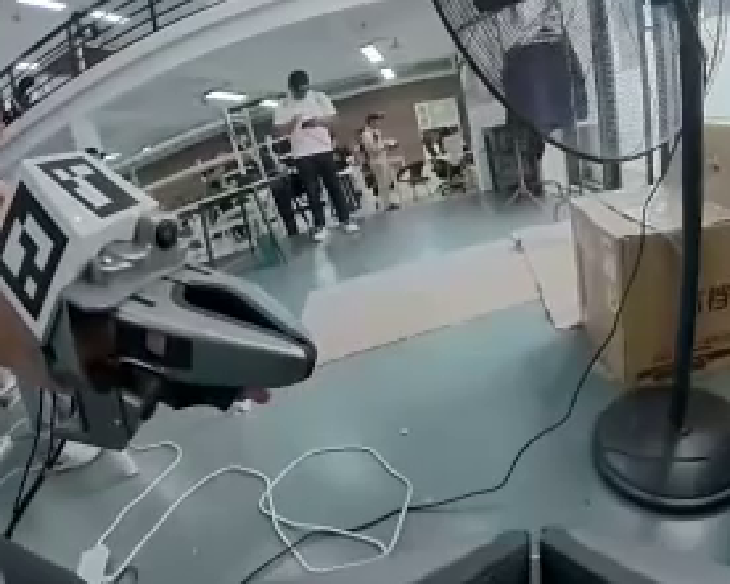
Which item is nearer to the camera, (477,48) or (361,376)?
(477,48)

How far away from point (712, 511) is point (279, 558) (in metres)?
0.96

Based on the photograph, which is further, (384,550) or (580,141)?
(384,550)

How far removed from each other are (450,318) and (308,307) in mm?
960

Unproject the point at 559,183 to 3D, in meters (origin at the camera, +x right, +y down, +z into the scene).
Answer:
(1.765, -1.089, 3.460)

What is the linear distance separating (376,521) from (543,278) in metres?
1.33

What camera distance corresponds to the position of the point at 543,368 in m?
1.14

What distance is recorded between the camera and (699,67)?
0.41 meters

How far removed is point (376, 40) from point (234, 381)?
6.34 meters

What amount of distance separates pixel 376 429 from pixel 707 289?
1.00 meters

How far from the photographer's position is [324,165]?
4.09 m

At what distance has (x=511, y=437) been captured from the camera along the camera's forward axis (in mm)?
934

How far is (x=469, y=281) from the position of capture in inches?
79.38

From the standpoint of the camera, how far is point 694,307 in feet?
1.81

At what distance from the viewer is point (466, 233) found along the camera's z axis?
2901 mm

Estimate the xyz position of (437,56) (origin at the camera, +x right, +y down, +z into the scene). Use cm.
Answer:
(87.1, -361.7, 578.7)

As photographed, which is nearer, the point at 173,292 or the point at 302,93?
the point at 173,292

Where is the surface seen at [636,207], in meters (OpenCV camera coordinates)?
(0.698, -0.251, 0.894)

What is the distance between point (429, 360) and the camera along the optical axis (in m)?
1.42

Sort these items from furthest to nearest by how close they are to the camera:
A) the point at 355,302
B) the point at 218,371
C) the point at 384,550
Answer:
the point at 355,302 → the point at 384,550 → the point at 218,371

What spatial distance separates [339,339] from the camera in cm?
184.3

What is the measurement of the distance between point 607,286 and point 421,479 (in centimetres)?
68.4

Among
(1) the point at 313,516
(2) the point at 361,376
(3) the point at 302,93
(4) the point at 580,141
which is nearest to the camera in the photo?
(4) the point at 580,141
